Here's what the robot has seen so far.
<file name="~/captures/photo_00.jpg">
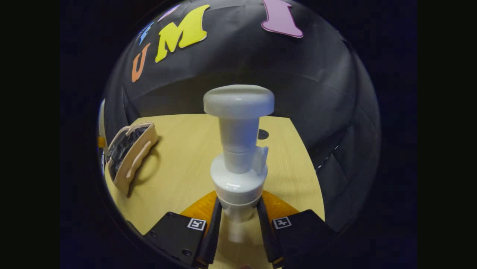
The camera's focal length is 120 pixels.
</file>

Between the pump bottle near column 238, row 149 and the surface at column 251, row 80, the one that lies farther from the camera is the surface at column 251, row 80.
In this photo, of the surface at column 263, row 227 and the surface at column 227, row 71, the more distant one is the surface at column 227, row 71.
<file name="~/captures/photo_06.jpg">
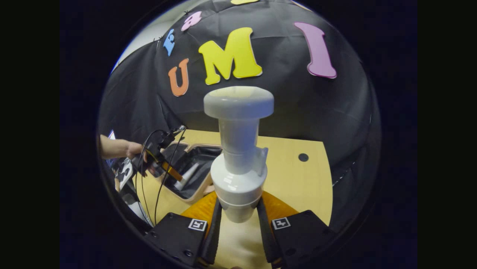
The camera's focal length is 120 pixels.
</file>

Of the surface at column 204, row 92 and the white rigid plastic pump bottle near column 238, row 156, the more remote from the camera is the surface at column 204, row 92.
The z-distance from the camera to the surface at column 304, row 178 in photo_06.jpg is 0.43 metres.
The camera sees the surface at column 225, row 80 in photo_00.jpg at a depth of 0.46 metres.
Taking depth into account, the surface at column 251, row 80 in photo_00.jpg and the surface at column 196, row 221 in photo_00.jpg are 0.54 metres apart.
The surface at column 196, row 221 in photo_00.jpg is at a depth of 0.07 metres.
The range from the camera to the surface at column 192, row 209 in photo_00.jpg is 0.10 metres.
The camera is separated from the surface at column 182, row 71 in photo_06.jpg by 0.60 metres.
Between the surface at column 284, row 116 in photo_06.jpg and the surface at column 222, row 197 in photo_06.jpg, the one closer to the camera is the surface at column 222, row 197 in photo_06.jpg.
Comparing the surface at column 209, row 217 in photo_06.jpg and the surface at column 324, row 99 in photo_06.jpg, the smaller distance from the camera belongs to the surface at column 209, row 217 in photo_06.jpg.
